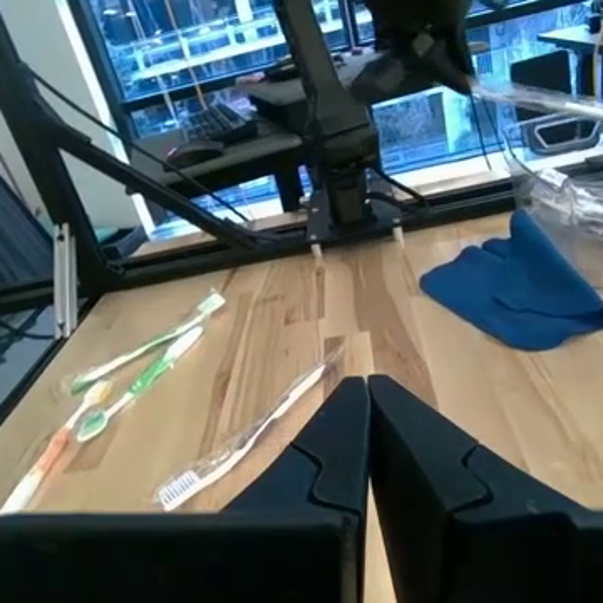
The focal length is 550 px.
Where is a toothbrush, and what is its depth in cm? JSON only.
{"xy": [94, 424], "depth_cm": 47.4}
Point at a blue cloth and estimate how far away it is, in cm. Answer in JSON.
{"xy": [510, 285], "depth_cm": 52.4}
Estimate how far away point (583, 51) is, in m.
2.260
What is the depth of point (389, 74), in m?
0.490
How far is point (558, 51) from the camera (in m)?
2.817
